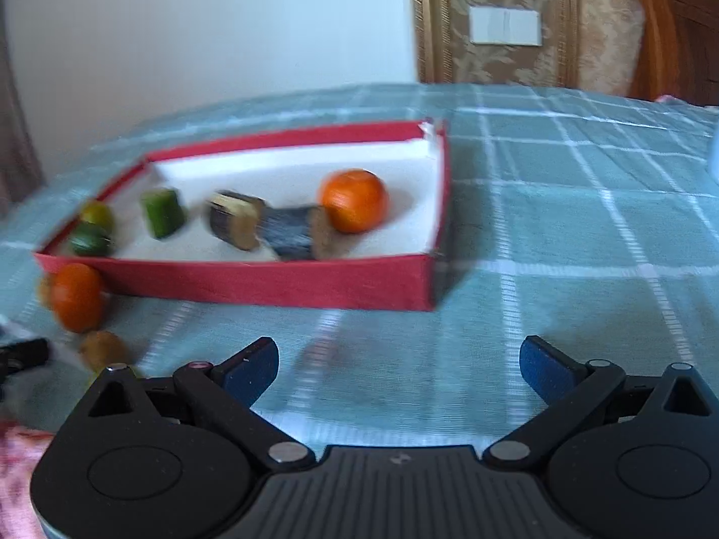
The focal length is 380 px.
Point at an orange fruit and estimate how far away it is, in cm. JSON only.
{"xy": [354, 197], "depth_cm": 22.2}
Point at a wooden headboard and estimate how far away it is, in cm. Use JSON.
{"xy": [687, 39], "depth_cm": 70.1}
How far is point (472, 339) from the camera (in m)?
0.17
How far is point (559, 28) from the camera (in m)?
0.74
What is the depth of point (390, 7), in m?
0.76
